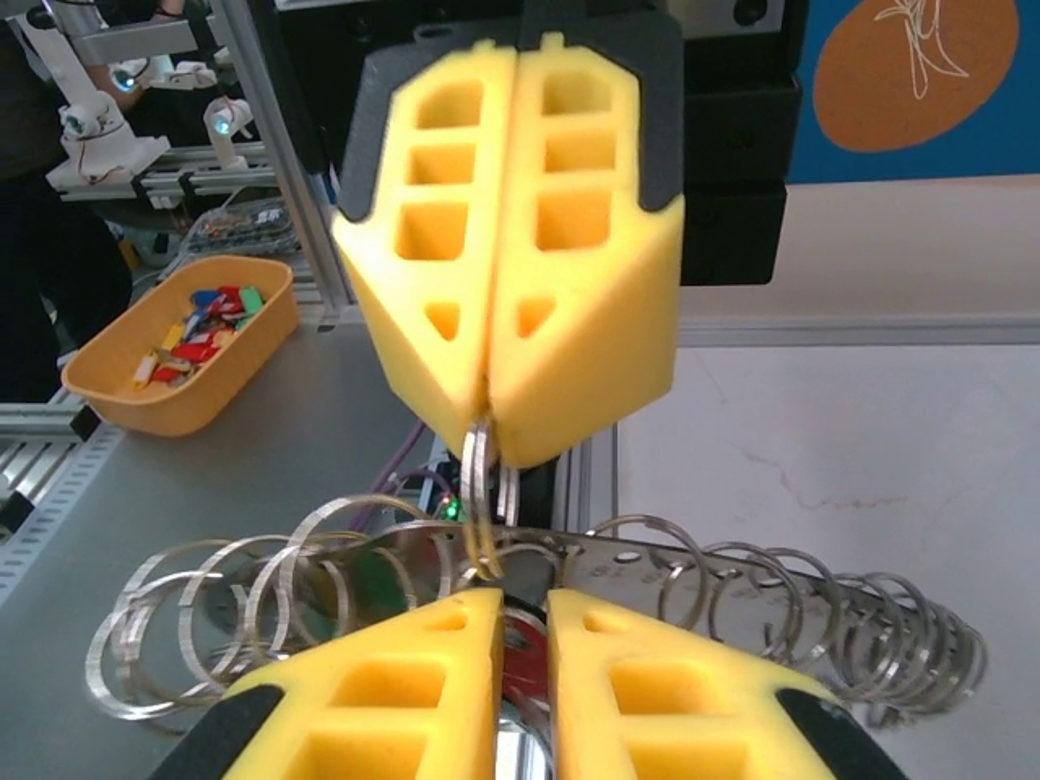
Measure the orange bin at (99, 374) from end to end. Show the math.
Physical size ≈ 24.9 cm
Edges: (105, 418), (288, 266)
Size in the image = sqrt((288 - 105)^2 + (418 - 266)^2) = 238 px
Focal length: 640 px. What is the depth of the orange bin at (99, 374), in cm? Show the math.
Depth = focal length * physical size / size in the image = 640 * 24.9 / 238 = 67.0 cm
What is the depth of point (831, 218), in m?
0.670
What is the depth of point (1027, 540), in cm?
47.8
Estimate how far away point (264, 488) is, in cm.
59.1
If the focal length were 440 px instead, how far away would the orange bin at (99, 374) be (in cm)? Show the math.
Depth = focal length * physical size / size in the image = 440 * 24.9 / 238 = 46.0 cm
